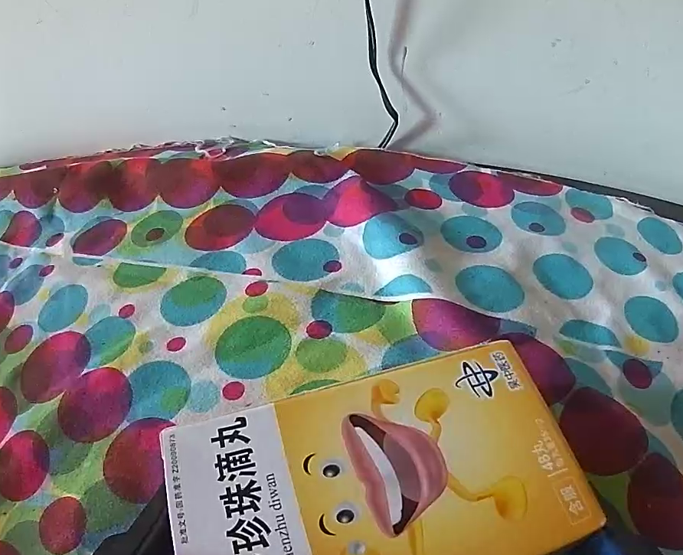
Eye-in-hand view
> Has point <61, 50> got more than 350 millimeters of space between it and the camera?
No
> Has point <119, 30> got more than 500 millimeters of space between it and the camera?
No
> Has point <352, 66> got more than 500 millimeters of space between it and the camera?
No
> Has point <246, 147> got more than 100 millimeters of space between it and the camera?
Yes
